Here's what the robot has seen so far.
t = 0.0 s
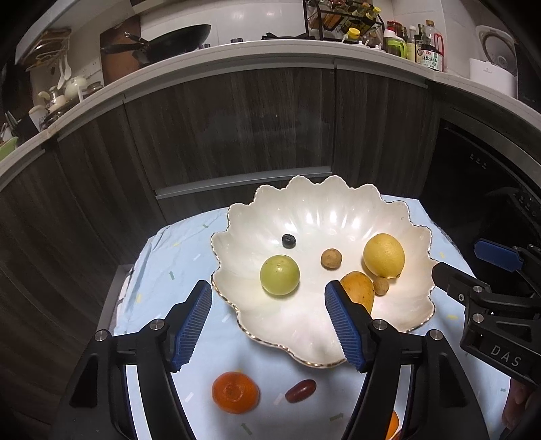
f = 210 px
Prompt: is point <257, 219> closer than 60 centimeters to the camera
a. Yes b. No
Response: a. Yes

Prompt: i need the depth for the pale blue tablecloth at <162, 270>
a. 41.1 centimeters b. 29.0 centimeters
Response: b. 29.0 centimeters

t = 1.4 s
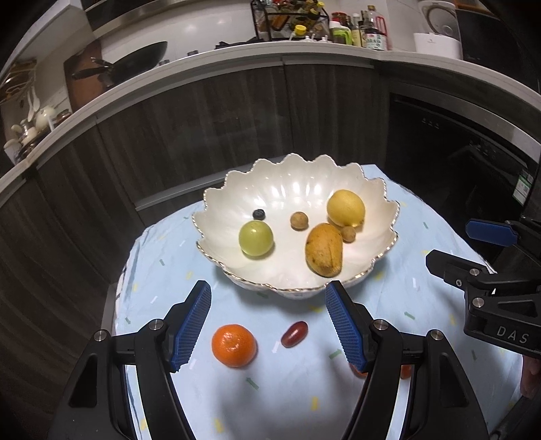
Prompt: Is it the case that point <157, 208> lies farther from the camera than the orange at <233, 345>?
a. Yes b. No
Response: a. Yes

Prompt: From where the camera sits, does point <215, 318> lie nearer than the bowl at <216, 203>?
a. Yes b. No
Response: a. Yes

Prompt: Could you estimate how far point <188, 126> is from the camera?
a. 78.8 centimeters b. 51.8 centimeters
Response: b. 51.8 centimeters

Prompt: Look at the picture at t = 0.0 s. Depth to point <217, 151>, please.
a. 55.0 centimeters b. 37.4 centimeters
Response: a. 55.0 centimeters

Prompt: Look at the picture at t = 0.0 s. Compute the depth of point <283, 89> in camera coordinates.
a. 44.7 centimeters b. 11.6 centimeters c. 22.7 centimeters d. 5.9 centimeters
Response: a. 44.7 centimeters

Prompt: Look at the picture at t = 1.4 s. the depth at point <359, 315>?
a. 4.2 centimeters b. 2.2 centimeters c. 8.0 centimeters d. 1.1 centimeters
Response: c. 8.0 centimeters

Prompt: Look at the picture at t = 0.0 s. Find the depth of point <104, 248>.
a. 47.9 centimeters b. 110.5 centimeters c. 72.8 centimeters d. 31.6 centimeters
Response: c. 72.8 centimeters

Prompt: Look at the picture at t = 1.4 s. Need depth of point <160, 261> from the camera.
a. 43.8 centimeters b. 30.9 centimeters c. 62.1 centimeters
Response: b. 30.9 centimeters

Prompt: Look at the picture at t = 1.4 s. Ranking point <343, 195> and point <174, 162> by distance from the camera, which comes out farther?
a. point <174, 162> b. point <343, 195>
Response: a. point <174, 162>

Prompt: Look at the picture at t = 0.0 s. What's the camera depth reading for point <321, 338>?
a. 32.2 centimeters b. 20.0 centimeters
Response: b. 20.0 centimeters

